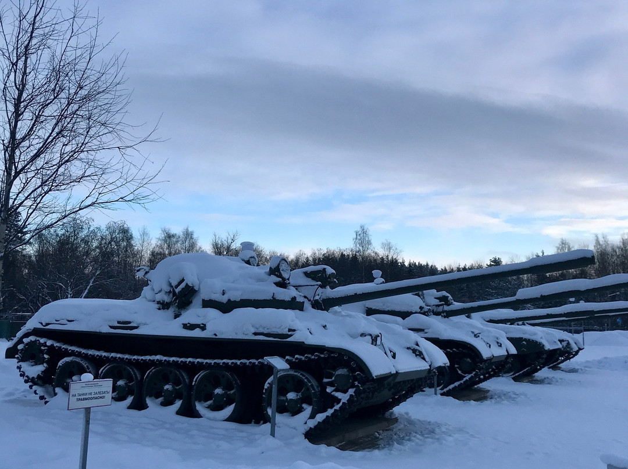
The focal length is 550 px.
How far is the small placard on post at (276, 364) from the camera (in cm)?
743.2
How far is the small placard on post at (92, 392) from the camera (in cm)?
477.3
